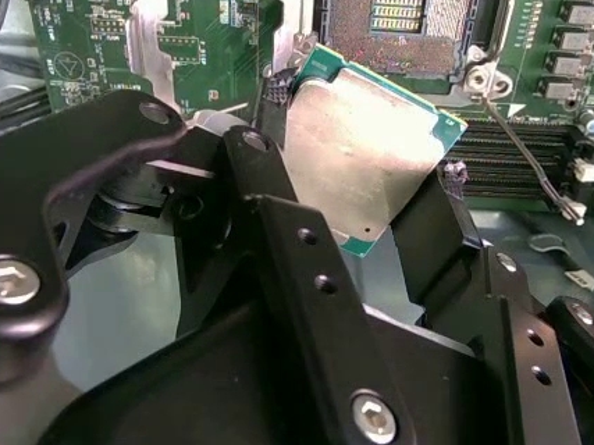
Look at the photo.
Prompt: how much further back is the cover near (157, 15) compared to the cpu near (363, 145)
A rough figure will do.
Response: Something like 7 cm.

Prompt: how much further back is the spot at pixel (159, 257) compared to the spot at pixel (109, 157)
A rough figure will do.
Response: Something like 14 cm.

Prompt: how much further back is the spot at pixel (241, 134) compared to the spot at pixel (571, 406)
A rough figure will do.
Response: Something like 4 cm.

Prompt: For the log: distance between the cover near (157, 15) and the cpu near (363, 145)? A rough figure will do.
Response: That's roughly 11 cm.

